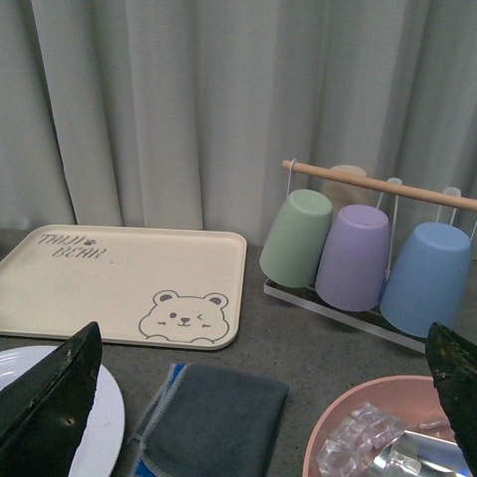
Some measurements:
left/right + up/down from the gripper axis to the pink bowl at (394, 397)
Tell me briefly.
127 mm right and 192 mm down.
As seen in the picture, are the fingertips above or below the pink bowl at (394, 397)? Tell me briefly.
The fingertips appear above the pink bowl at (394, 397) in the picture.
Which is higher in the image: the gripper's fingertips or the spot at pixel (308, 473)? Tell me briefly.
In the image, the gripper's fingertips appear higher than the spot at pixel (308, 473).
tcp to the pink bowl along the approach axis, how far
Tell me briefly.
Approximately 133 mm.
